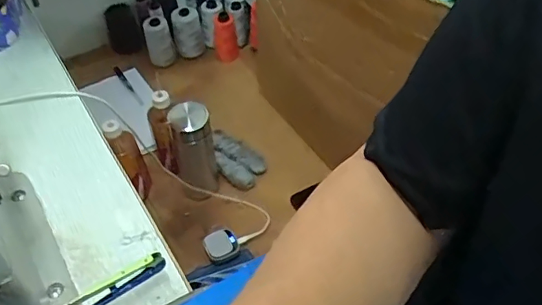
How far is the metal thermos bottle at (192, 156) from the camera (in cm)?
91.8
